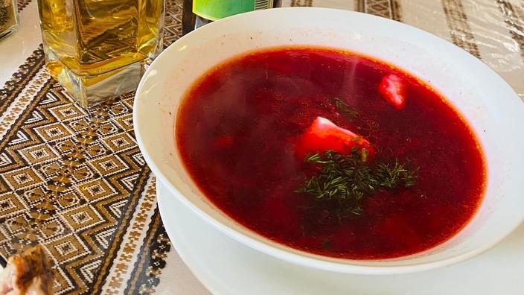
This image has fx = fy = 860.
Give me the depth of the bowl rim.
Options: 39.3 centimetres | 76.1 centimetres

39.3 centimetres

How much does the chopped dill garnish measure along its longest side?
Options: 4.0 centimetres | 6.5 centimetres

6.5 centimetres

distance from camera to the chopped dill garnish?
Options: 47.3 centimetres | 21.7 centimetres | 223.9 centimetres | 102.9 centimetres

47.3 centimetres

